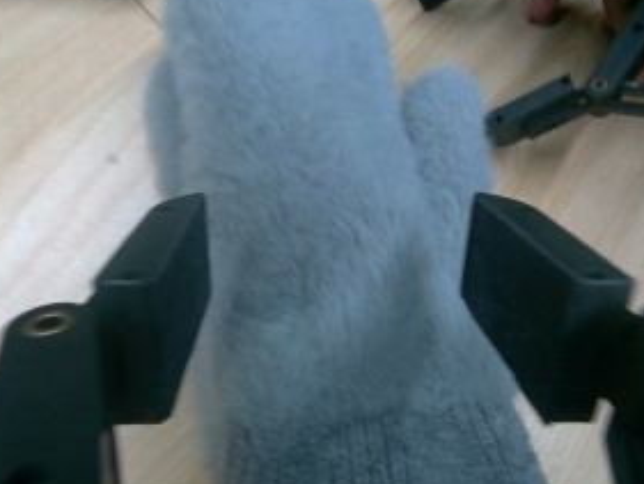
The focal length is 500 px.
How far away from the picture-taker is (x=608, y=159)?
0.785ft

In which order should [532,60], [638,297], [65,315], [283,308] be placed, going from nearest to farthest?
1. [65,315]
2. [283,308]
3. [638,297]
4. [532,60]

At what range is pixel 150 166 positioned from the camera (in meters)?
0.19

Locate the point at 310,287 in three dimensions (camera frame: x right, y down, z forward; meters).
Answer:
(-0.004, 0.014, 0.151)

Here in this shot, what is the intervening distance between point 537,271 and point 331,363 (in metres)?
0.07

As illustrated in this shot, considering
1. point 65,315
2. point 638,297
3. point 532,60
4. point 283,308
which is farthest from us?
point 532,60

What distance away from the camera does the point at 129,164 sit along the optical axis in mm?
192

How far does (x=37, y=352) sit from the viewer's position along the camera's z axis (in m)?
0.07

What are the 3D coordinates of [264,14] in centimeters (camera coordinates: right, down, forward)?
(-2.1, -8.3, 18.0)

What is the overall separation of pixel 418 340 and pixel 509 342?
0.06m

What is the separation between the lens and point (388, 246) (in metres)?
0.16

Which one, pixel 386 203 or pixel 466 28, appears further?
pixel 466 28

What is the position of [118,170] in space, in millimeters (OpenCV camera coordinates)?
(-79, -27, 190)

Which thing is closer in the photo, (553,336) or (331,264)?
(553,336)

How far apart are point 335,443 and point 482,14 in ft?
0.76

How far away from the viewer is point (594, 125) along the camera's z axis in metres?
0.25

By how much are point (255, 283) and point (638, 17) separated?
17.0 centimetres

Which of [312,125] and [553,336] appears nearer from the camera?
[553,336]

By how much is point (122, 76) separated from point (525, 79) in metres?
0.19

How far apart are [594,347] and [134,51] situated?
8.22 inches

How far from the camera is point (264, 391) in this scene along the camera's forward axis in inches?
5.46

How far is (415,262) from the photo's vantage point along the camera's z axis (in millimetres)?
163

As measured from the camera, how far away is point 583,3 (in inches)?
11.10
